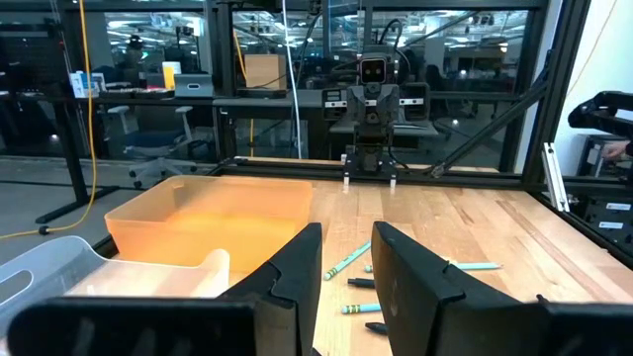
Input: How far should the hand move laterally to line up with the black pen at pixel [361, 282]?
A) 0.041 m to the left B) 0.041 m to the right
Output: B) 0.041 m to the right
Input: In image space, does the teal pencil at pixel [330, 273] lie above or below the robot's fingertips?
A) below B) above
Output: A) below
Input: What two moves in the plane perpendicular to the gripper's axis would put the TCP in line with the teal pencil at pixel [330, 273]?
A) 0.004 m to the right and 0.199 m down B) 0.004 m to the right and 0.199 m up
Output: A) 0.004 m to the right and 0.199 m down
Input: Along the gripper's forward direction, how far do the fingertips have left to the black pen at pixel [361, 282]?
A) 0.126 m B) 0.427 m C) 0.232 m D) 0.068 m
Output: C) 0.232 m
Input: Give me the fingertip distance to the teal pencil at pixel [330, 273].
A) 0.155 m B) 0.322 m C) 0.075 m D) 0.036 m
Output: B) 0.322 m
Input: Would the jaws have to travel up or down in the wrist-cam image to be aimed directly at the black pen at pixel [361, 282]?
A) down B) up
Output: A) down
